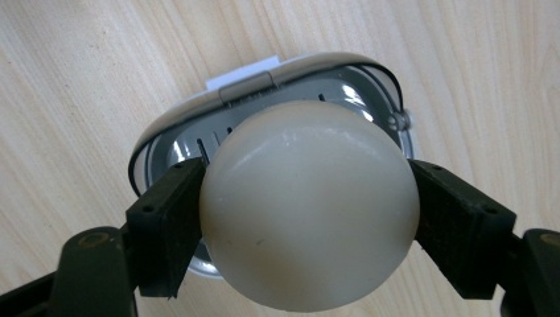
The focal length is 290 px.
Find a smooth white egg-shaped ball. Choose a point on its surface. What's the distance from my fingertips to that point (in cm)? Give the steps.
Where the fingertips would meet: pixel (302, 175), depth ≈ 11.2 cm
Smooth white egg-shaped ball: pixel (309, 205), depth ≈ 7.7 cm
Forward = object depth - fingertip depth = 7.7 - 11.2 = -3.5 cm
Right of the fingertips ≈ -0.1 cm
Down from the fingertips ≈ 0.6 cm
Total distance = √(forward² + right² + down²) = √((-3.5)² + (-0.1)² + 0.6²) = 3.6 cm
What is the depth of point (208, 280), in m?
0.199
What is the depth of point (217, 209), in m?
0.080
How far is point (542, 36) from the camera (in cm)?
17.8
